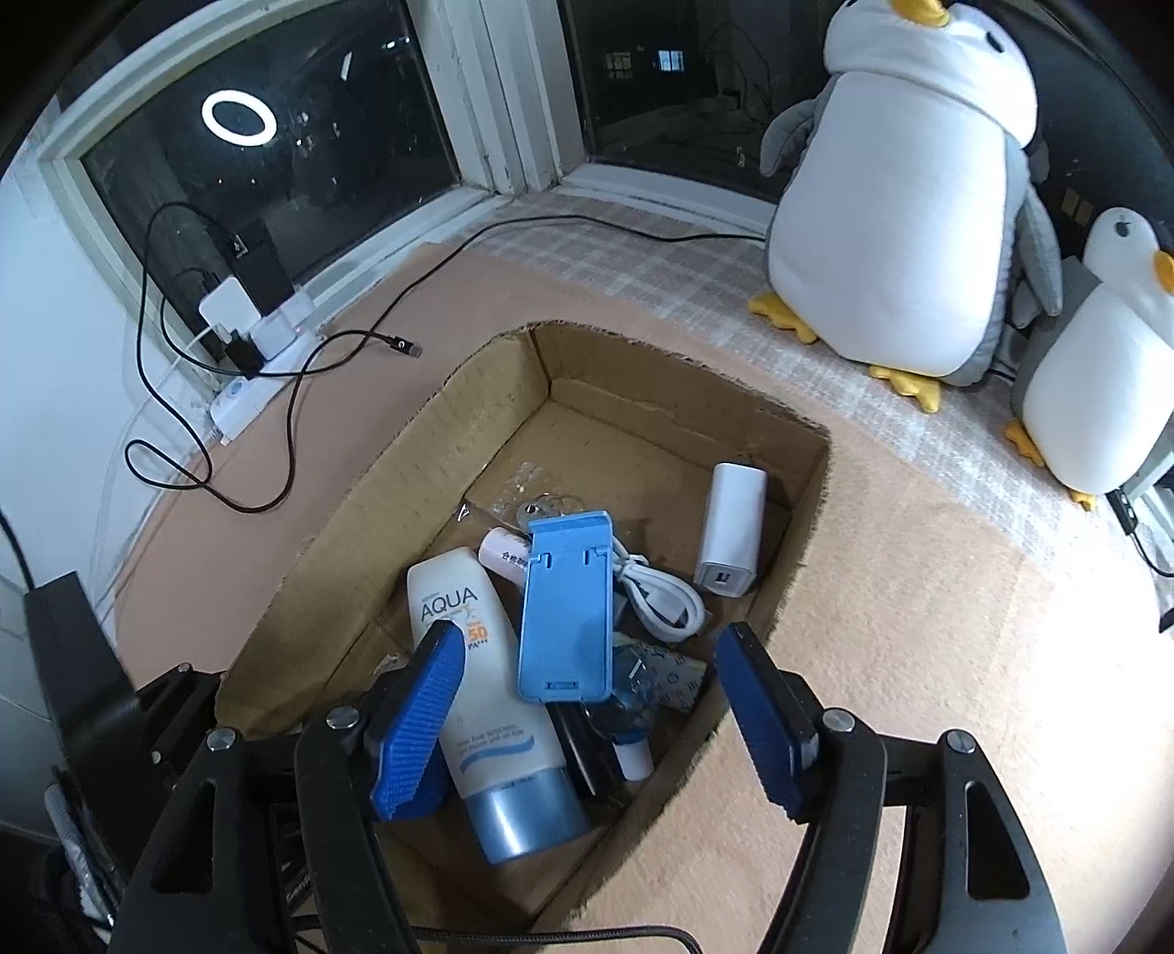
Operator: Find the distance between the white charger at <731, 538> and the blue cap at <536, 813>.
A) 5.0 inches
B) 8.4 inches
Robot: A
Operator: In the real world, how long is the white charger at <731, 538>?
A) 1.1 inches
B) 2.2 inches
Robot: B
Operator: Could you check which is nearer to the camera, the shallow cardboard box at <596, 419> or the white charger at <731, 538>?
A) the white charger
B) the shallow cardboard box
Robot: A
